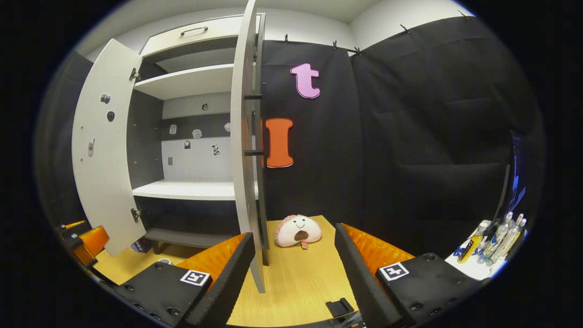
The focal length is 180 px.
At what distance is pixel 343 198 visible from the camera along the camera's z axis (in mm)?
1128

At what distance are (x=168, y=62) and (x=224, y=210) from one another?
2.923 feet

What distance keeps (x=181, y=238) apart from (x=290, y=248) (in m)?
0.480

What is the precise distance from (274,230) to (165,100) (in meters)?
1.005

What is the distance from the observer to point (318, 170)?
3.543 feet

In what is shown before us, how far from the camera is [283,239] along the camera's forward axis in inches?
27.80

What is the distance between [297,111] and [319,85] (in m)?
0.279

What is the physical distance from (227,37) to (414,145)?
1068mm

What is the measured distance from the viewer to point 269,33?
96.0 centimetres

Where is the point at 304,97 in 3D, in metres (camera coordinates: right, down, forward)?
(0.086, -0.485, 1.023)

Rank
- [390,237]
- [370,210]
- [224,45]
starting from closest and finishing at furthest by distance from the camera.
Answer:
1. [224,45]
2. [390,237]
3. [370,210]

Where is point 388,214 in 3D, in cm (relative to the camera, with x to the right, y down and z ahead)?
(62.9, 38.1, 94.0)

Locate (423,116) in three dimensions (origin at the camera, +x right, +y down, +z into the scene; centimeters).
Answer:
(72.2, -28.5, 68.8)

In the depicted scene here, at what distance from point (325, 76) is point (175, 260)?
4.896 feet

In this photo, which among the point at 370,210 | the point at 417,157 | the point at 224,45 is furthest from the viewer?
the point at 370,210

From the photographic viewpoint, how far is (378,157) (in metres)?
1.029

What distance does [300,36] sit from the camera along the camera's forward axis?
39.60 inches

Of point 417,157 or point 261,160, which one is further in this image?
point 417,157

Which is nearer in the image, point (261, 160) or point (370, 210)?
point (261, 160)

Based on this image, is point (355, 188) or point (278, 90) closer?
point (278, 90)

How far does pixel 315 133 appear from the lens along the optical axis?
1.058 meters

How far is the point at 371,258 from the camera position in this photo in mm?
86

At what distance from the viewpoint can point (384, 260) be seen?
79 mm
